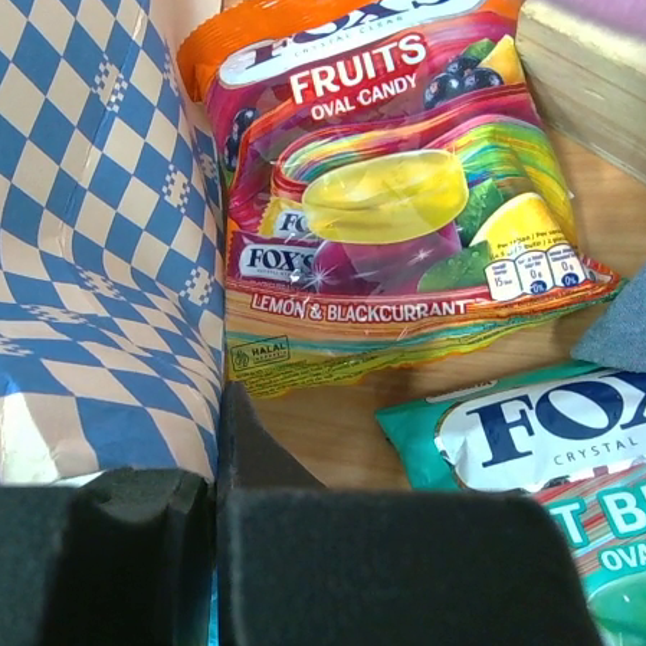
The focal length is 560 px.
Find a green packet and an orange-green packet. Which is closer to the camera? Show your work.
Green packet: at (606, 445), depth ≈ 14.4 cm
Orange-green packet: at (402, 229), depth ≈ 17.6 cm
Comparison: 14.4 < 17.6
Closer: green packet
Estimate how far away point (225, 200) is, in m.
0.213
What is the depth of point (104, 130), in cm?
15.6
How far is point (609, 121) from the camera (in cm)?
17.2
